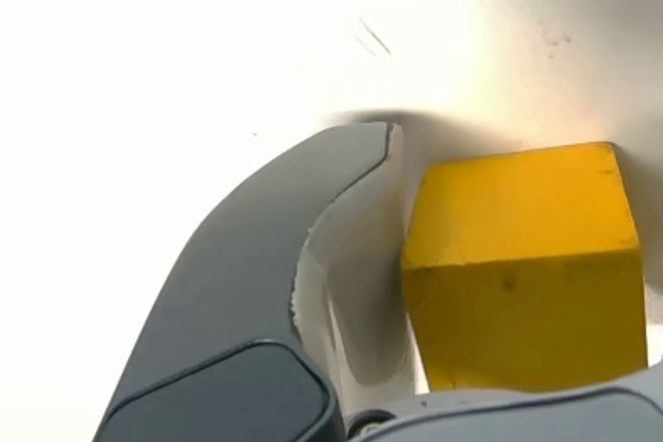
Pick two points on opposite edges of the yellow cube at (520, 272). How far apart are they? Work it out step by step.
True span ≈ 3.8 cm
Opposite edges: (402, 286), (641, 258)
Span in the image = √((641 - 402)² + (286 - 258)²) = 241 px
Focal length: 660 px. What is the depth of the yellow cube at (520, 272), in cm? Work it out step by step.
Depth = focal length · true span / span in the image = 660 · 3.8 / 241 = 10.4 cm
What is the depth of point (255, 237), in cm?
9.0
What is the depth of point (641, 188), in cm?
13.2
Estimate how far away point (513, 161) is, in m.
0.130
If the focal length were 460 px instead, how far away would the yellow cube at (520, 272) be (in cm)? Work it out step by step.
Depth = focal length · true span / span in the image = 460 · 3.8 / 241 = 7.3 cm
